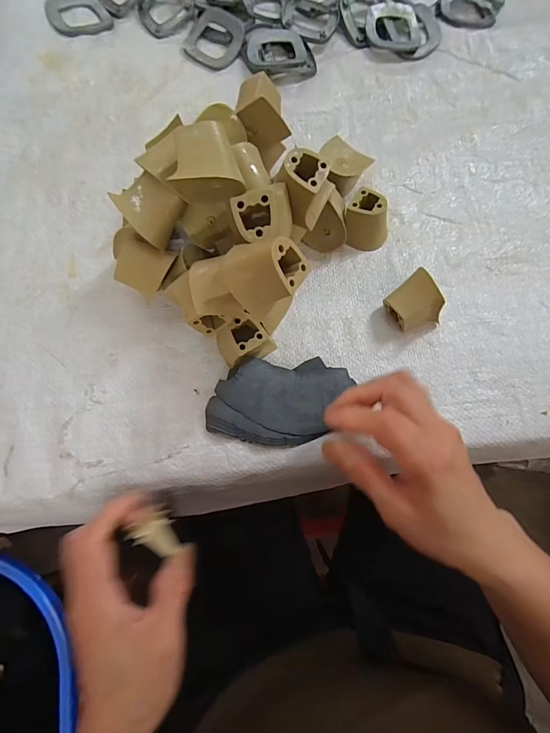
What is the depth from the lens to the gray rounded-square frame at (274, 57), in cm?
40.5
